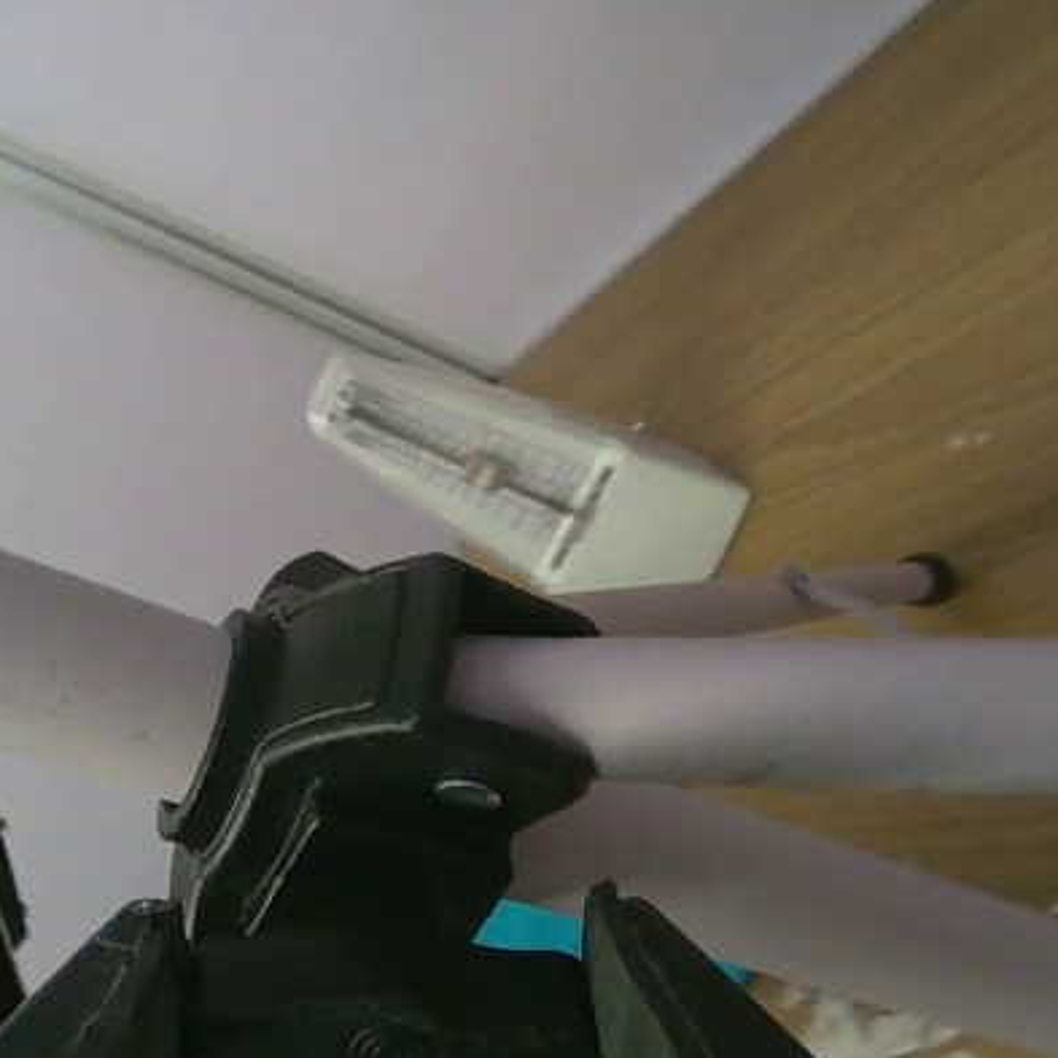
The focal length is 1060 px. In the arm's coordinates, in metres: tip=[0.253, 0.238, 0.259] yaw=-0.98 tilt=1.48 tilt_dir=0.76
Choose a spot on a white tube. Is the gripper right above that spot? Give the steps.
White tube: at (784, 903)
Spot straight below the gripper: (389, 961)
Offset right in the image ≈ 0.001 m
Offset up in the image ≈ 0.027 m
Image right, in the arm's axes = (cos(yaw), sin(yaw)) = (cos(-0.98), sin(-0.98)) = (0.557, -0.830)
Image up, in the arm's axes = (-sin(yaw), cos(yaw)) = (0.830, 0.557)
Move = offset right · image right + offset up · image up = 0.001 · (0.557, -0.830) + 0.027 · (0.830, 0.557) = (0.023, 0.014) m
Goal = tip + move = (0.253, 0.238) + (0.023, 0.014) = (0.276, 0.252) m
Distance to move = √(0.023² + 0.014²) = 0.027 m
Lined up (within 0.02 m)? 0.027 ≥ 0.02, so no
